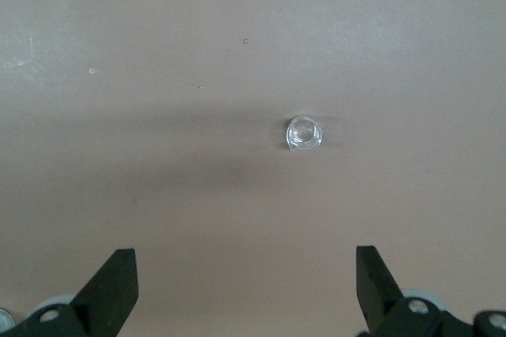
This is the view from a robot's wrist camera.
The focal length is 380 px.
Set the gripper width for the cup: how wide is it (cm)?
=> It's about 5.6 centimeters across.
